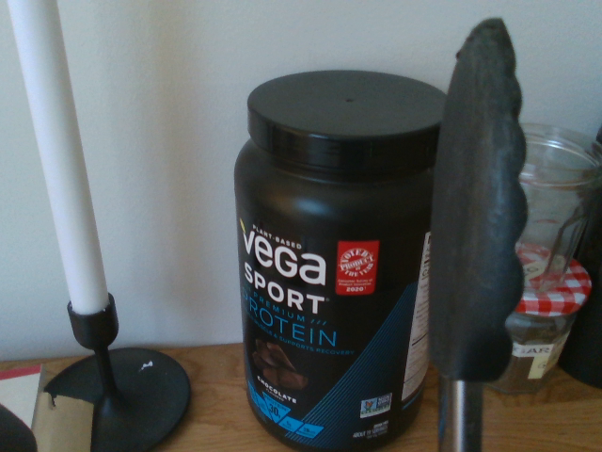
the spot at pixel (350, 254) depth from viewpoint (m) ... 0.288
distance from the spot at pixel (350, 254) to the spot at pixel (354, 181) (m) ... 0.038
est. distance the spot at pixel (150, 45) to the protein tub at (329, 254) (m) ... 0.176
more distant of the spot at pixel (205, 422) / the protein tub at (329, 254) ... spot at pixel (205, 422)
